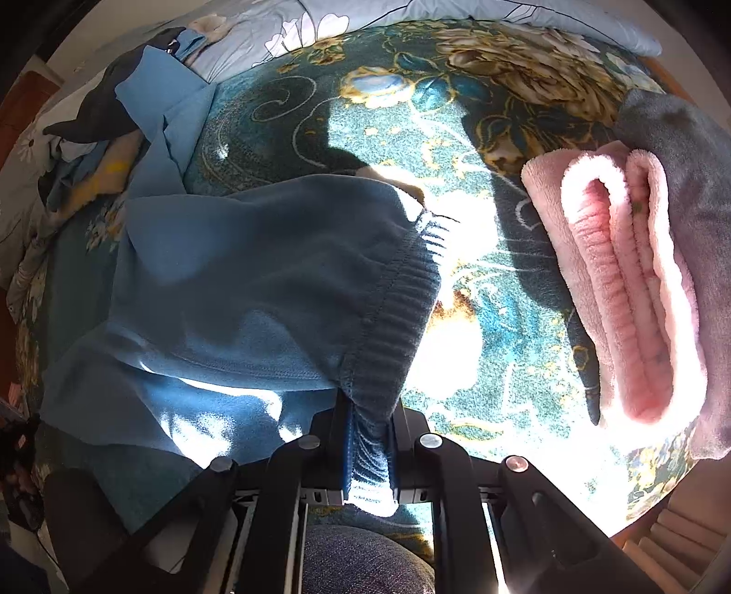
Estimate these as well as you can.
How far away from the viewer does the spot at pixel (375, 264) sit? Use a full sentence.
From where the picture was taken, the spot at pixel (375, 264) is about 5.2 in away.
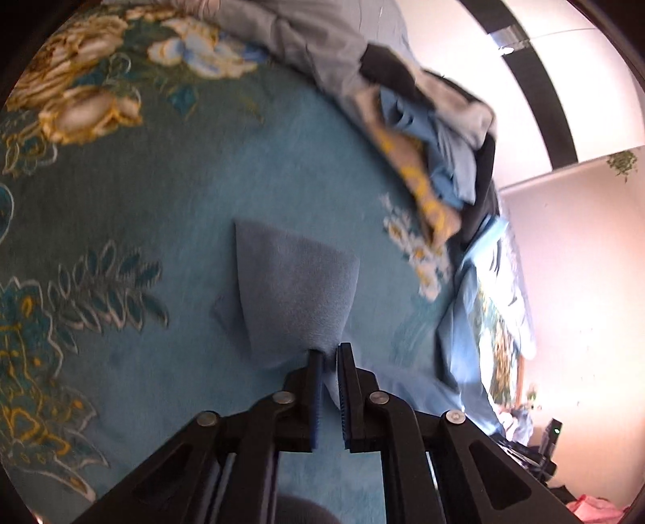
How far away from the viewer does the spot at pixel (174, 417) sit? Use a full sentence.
From where the picture was taken, the spot at pixel (174, 417) is about 5.4 in away.
